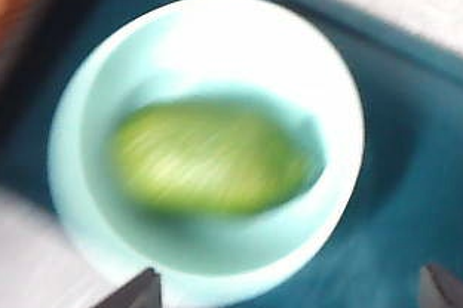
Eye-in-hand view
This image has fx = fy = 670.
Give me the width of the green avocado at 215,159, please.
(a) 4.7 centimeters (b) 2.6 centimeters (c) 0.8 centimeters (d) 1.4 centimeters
a
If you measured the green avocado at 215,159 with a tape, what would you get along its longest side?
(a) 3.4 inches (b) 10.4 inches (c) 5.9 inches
a
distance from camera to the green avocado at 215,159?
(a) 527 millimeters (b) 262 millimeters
b
